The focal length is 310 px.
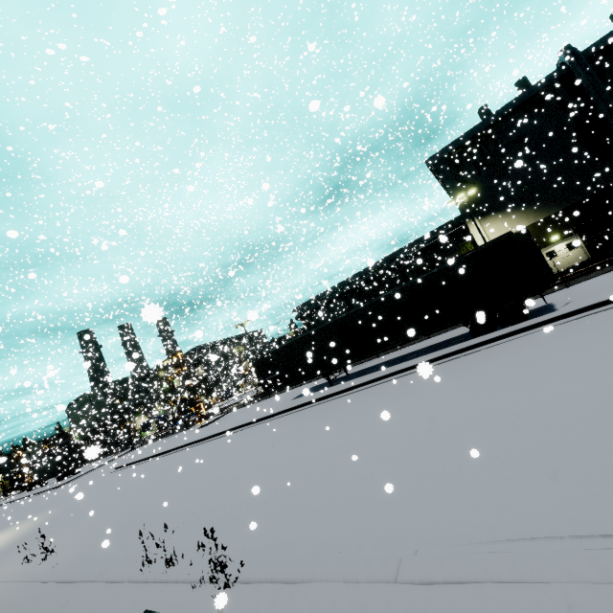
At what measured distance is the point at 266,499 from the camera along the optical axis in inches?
287

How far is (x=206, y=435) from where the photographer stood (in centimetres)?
2230

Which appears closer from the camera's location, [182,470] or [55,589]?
[55,589]

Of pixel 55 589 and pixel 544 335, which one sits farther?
pixel 544 335

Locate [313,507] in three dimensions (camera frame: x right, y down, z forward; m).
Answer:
(0.14, 3.90, 5.96)

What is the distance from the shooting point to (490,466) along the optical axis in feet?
15.7

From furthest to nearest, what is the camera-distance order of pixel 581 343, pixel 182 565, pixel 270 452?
pixel 270 452 → pixel 581 343 → pixel 182 565

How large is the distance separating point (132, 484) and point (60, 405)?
1452 cm

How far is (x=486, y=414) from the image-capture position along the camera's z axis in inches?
262

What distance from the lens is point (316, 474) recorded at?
7.43m

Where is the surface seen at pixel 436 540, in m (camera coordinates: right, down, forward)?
(1.61, 2.91, 3.80)

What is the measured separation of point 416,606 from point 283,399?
2069 centimetres

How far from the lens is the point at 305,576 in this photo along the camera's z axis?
376 centimetres

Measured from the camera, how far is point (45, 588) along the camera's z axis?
7.10 metres

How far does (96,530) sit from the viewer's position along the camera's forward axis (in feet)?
36.8

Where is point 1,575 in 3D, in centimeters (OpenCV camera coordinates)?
(-962, 847, 966)

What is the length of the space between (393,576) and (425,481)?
2.25 m

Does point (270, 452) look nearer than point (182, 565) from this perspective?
No

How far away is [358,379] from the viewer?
1692cm

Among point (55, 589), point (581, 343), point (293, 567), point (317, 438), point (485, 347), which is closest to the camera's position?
point (293, 567)

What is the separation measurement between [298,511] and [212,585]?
2.00 m

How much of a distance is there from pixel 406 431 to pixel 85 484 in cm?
3348

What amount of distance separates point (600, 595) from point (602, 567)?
22 centimetres
